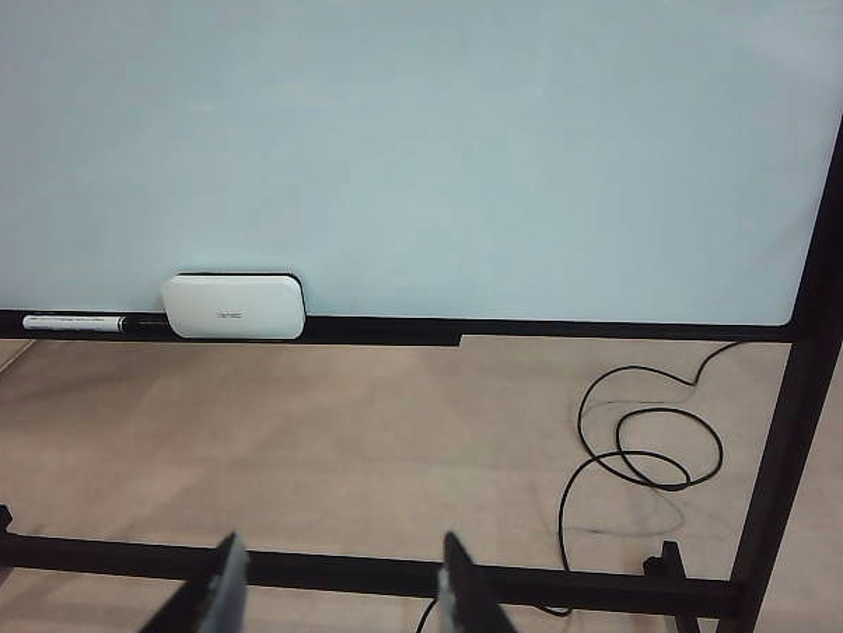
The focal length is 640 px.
Which side would I find the whiteboard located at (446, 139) on relative to my fingers, left or right?
a) left
b) right
b

If the gripper moves 100 cm in the direction it points, is it still short of the whiteboard, or not?
a) No
b) Yes
a

